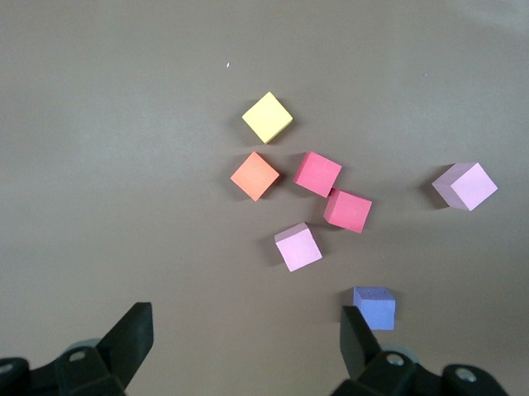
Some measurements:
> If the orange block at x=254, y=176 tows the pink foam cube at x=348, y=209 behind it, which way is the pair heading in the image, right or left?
Left
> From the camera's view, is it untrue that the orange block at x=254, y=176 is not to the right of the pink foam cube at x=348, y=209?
No
